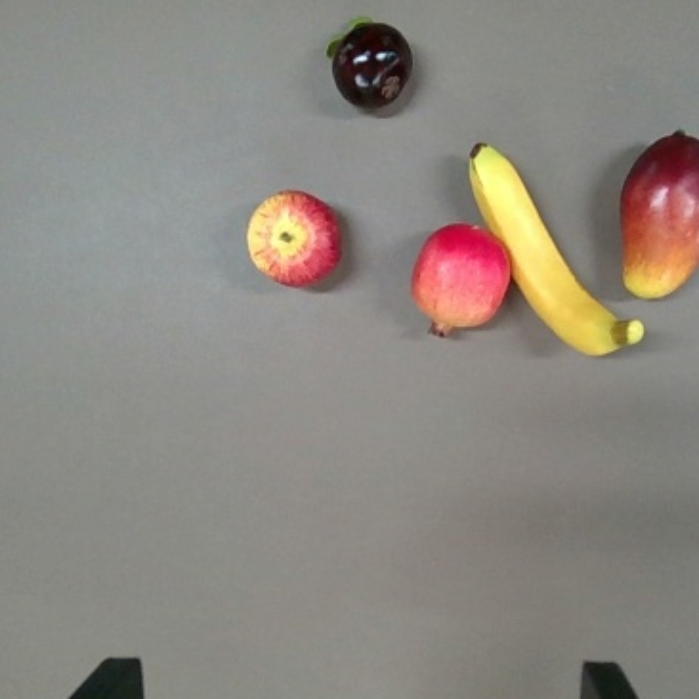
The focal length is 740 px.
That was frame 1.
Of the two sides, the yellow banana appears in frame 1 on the right.
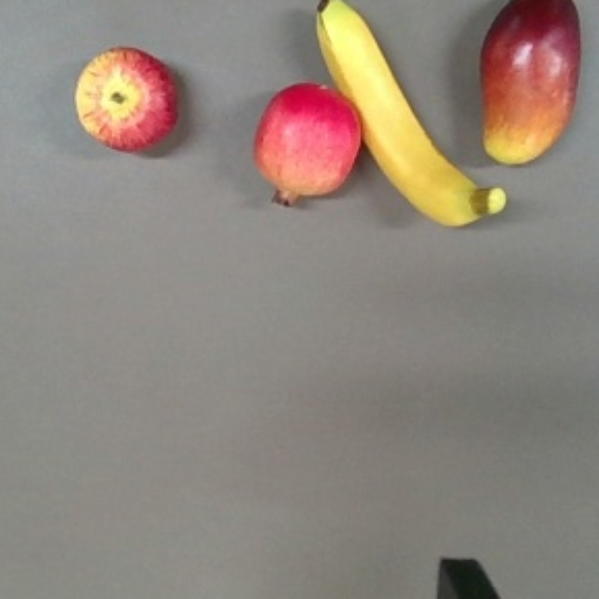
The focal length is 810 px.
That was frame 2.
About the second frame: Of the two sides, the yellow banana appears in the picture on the right.
